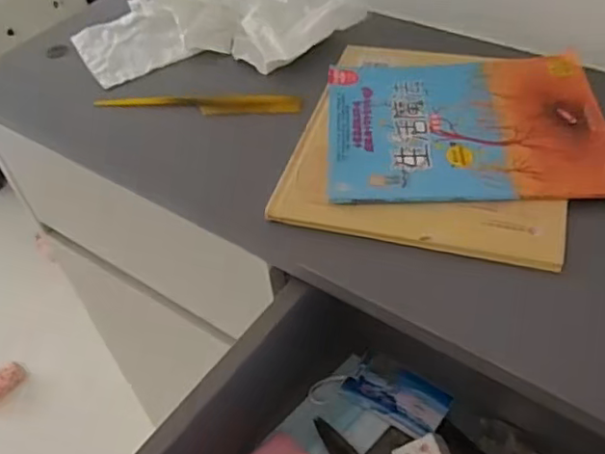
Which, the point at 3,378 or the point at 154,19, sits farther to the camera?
the point at 3,378

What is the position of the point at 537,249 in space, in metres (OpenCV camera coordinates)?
(0.168, 0.017, 0.439)

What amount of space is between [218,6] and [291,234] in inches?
13.69

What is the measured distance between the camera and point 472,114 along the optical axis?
1.769ft

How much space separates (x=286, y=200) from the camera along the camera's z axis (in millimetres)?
484

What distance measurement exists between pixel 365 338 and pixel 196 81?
1.025 feet

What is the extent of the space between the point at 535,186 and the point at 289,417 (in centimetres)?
27.0

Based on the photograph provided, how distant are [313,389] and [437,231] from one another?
0.18 metres

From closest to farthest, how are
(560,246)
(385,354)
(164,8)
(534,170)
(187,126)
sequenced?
(560,246)
(534,170)
(385,354)
(187,126)
(164,8)

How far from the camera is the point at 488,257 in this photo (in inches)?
17.54

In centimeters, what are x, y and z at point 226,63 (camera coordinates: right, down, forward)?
(-7.9, -16.9, 65.1)

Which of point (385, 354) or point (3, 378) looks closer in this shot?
point (385, 354)

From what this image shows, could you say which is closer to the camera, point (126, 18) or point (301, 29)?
point (301, 29)

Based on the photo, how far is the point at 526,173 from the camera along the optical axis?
48.2cm

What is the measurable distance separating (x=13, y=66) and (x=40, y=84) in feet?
0.15

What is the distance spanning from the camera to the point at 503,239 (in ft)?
1.47

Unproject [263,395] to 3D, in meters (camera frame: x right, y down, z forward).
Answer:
(-0.031, 0.134, 0.474)

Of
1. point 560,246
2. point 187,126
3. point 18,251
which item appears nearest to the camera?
point 560,246

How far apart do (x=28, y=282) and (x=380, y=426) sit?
1.87 metres

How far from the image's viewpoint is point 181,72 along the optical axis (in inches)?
25.60

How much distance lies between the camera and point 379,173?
495mm

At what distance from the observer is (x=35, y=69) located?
0.95 metres

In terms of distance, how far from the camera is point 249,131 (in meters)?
0.58
